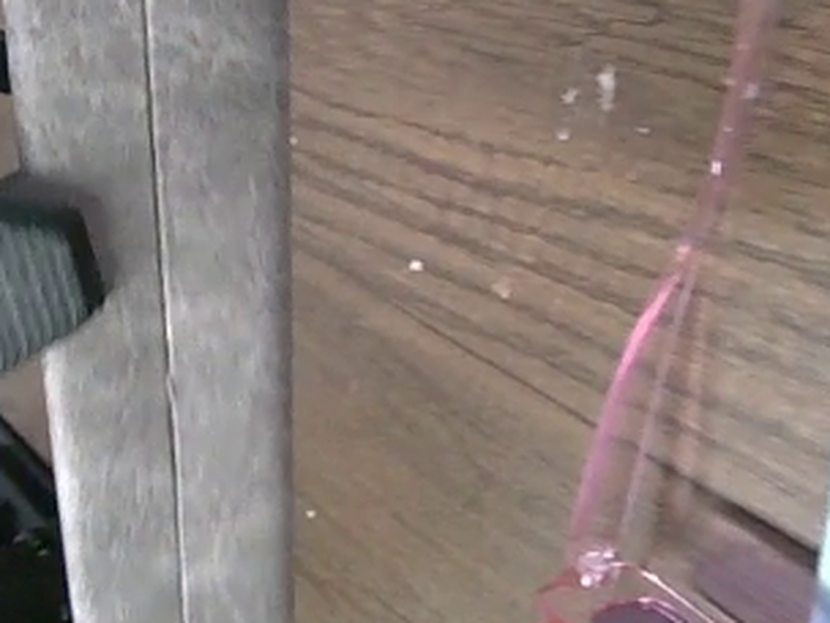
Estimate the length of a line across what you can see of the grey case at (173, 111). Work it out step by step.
Real size ≈ 3.3 cm
Edges: (17, 115), (285, 109)
Size in pixels = √((285 - 17)² + (115 - 109)²) = 268 px
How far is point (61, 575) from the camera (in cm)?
50.3
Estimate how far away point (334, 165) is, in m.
0.339
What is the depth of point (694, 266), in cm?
24.4
